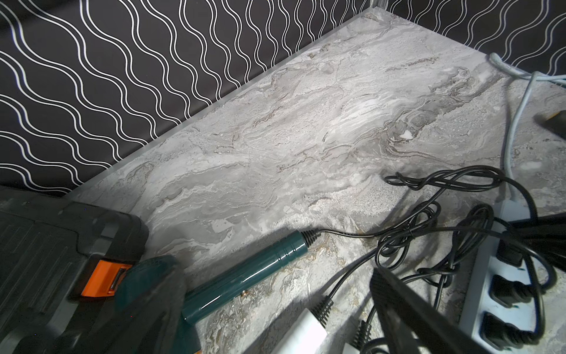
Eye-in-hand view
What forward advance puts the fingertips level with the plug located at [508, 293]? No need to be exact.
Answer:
7 centimetres
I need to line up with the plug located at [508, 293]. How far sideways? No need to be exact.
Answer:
25 centimetres to the right
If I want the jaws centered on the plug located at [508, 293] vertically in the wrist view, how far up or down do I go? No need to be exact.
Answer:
12 centimetres down
